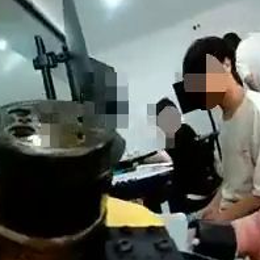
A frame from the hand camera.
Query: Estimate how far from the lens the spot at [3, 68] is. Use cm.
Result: 140 cm
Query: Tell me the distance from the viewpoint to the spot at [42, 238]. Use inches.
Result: 3 in
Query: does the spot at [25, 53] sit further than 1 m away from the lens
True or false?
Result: true
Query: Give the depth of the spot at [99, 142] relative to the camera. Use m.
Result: 0.07 m
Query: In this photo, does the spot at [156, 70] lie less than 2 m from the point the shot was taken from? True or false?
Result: false
